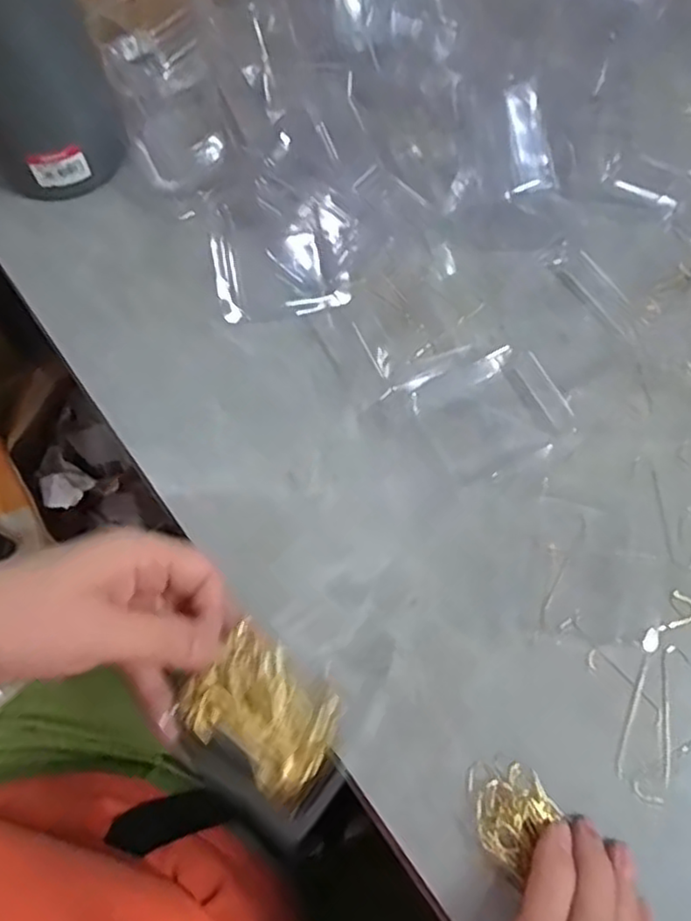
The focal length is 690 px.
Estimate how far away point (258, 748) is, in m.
0.304
